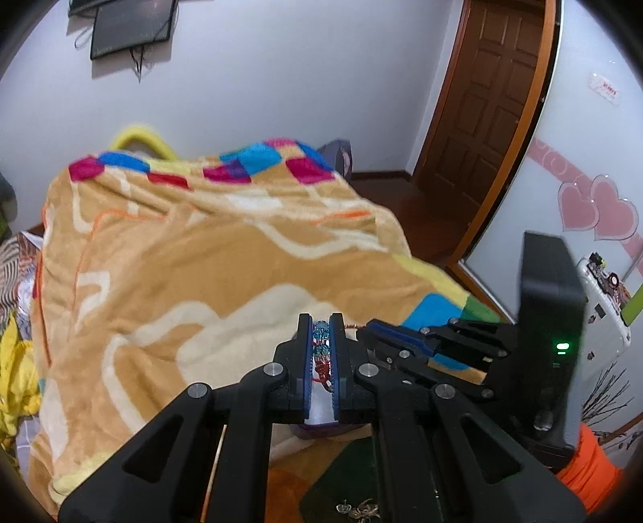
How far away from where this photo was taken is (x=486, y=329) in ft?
0.501

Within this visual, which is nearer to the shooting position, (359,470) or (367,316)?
(359,470)

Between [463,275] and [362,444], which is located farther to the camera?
[463,275]

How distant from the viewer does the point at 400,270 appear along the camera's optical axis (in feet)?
1.065

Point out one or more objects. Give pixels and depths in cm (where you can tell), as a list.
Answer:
- blanket-covered bed (169, 250): 24.0 cm
- blue beaded bracelet (322, 333)

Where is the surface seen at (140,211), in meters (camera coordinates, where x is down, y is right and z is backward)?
(-0.088, -0.335, -0.360)

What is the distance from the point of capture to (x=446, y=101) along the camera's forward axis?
1460 mm

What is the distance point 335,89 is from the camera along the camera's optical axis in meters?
1.225

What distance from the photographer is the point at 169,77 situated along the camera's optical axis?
740mm

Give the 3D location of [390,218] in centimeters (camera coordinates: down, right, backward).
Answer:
(-9.2, 15.4, -53.6)

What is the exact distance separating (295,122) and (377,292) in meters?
1.307

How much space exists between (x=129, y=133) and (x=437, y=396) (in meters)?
1.344

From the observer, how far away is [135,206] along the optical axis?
0.361m

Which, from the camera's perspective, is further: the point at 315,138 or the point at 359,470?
the point at 315,138

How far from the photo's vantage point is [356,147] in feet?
5.327

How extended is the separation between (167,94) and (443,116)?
1872 mm

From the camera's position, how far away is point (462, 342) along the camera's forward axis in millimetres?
146

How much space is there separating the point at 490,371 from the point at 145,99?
1.378 meters
